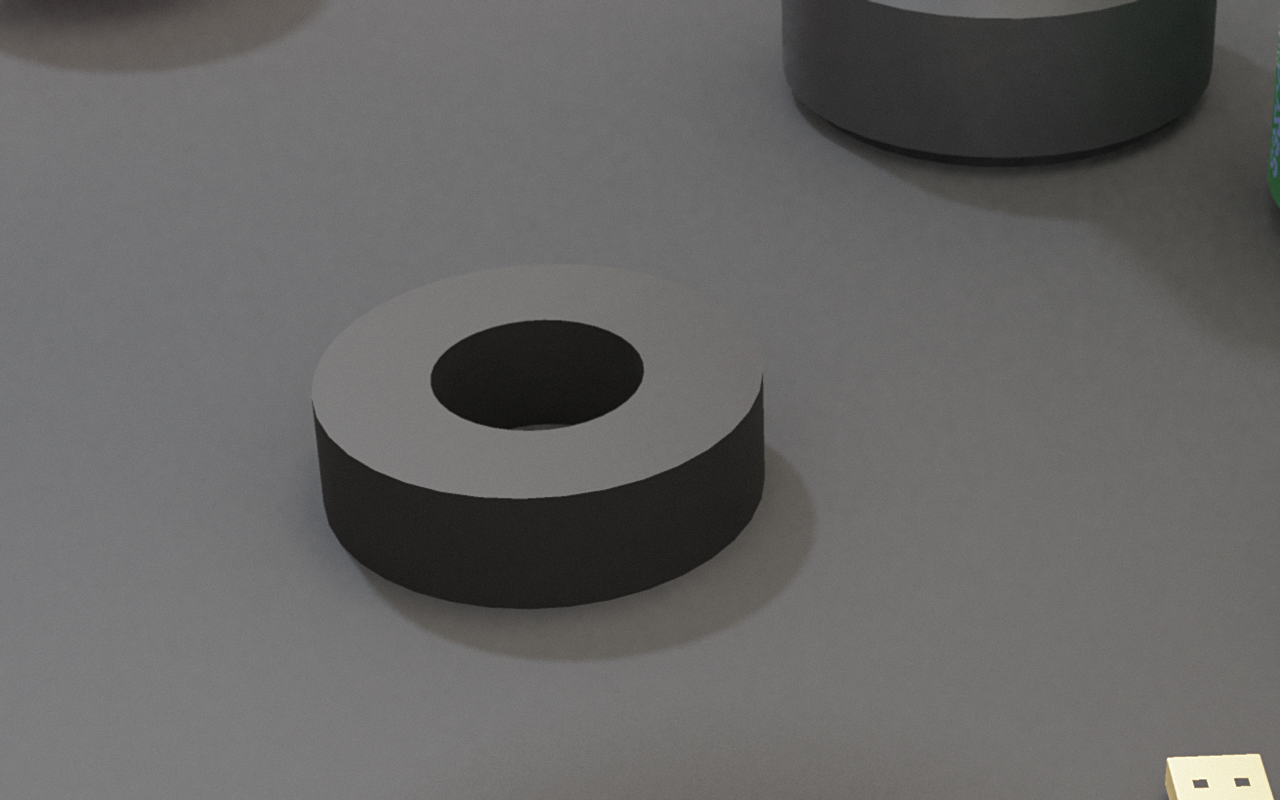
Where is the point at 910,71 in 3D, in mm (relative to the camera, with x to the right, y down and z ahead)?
(48, -58, 529)

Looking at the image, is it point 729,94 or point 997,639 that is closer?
point 997,639

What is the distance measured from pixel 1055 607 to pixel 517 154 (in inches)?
6.61

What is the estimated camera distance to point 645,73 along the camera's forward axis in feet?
1.894

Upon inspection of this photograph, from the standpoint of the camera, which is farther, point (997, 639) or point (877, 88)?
point (877, 88)

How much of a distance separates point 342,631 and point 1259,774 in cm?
13.0

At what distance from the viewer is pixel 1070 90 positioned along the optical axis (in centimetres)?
52.7

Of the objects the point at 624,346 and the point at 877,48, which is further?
the point at 877,48

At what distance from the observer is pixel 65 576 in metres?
0.440

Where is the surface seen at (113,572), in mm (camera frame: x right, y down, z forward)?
(-77, 25, 440)

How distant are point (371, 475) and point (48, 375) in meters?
0.086

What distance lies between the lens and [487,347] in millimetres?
460

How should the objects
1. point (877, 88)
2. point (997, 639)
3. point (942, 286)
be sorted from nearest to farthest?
point (997, 639)
point (942, 286)
point (877, 88)

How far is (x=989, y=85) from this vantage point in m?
0.526

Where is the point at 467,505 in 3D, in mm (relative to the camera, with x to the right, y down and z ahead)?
(-24, 15, 420)

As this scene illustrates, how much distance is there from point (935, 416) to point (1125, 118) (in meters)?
0.094

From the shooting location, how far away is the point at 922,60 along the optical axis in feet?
1.730

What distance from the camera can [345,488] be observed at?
17.12 inches

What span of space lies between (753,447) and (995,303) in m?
0.074

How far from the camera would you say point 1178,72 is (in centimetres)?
53.9

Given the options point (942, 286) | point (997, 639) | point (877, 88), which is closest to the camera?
point (997, 639)

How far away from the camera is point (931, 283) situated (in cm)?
50.4
